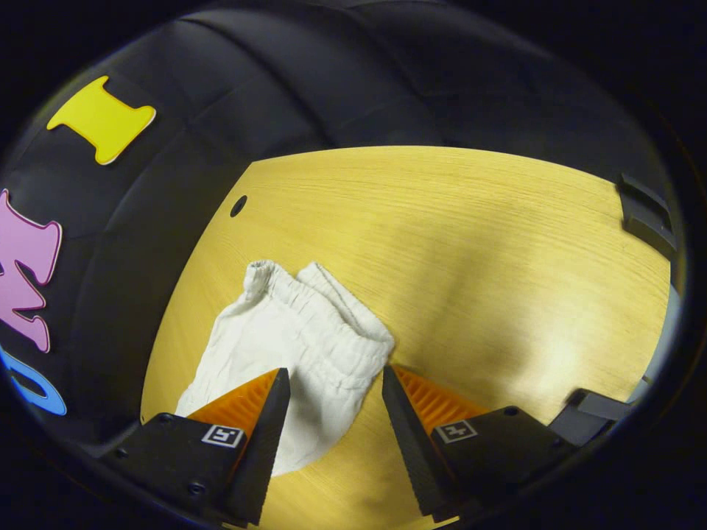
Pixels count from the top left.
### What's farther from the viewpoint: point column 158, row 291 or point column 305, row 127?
point column 305, row 127

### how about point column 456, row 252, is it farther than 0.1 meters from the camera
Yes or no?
yes

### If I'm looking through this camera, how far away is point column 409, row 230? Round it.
~0.19 meters

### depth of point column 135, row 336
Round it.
~0.38 meters

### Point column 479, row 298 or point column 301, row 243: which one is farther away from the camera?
point column 301, row 243

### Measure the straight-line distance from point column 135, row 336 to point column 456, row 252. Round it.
~0.71 meters

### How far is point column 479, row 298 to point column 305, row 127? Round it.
~0.65 meters

